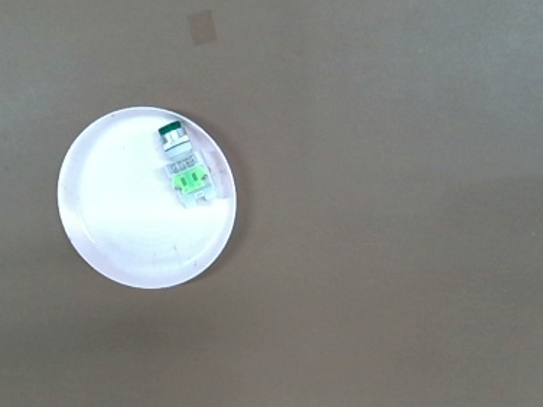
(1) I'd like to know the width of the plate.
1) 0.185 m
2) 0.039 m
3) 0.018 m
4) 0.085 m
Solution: 1
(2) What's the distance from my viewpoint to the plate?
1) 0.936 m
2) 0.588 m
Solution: 2
